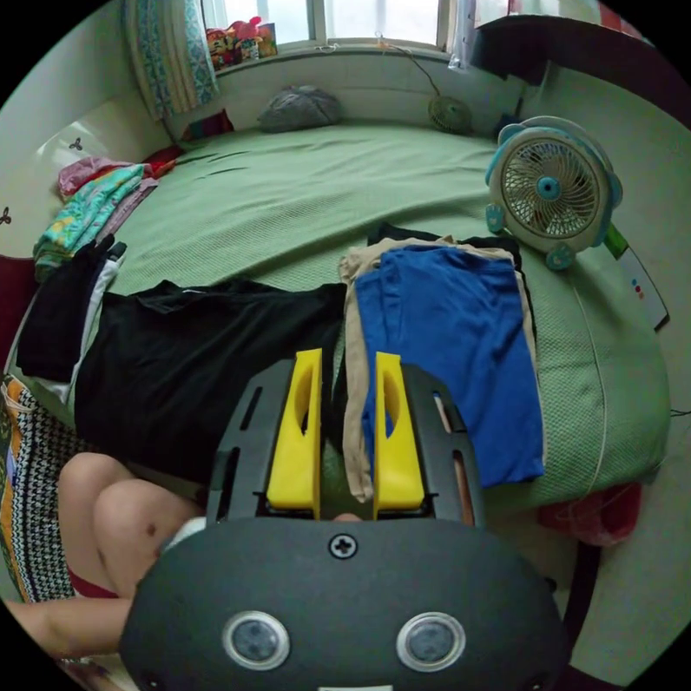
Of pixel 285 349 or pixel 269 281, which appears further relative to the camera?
pixel 269 281

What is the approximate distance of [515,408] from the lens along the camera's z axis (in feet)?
0.813

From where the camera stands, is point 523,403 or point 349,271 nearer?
point 523,403

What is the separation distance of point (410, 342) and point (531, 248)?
0.433m

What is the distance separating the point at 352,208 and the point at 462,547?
0.575m

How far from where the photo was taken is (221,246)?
1.556ft

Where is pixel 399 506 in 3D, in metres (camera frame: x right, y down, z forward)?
(0.015, 0.044, 0.057)

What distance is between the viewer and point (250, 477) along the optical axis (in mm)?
61

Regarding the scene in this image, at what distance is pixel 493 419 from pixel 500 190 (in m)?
0.485

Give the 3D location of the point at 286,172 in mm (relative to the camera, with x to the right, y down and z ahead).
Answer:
(-189, -546, 649)

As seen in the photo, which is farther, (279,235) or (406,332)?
(279,235)

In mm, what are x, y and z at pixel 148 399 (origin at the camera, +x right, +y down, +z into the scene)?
(-323, 82, 316)

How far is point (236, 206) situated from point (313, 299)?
0.421 meters

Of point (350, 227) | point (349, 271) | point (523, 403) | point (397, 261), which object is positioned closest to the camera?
point (523, 403)

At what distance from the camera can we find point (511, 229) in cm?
43.6

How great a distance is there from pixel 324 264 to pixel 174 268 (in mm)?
350

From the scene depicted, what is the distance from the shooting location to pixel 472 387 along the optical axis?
0.258m

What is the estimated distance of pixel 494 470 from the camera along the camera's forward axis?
21.8cm

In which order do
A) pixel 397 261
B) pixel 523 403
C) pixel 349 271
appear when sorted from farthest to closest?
pixel 349 271 > pixel 397 261 > pixel 523 403

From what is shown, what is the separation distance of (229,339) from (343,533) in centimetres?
36.4

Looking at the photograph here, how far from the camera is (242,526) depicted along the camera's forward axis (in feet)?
0.147

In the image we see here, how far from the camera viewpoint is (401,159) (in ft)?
2.202

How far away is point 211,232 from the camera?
49.8 cm
